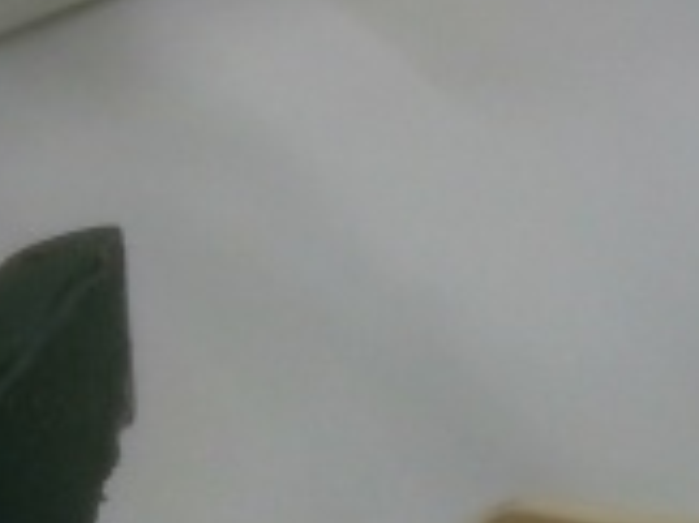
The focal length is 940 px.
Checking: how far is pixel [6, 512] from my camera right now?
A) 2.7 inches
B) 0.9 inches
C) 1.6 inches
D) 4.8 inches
A)
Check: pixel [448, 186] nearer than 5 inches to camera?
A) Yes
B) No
B)
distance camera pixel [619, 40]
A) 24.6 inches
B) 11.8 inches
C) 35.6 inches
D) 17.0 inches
B)
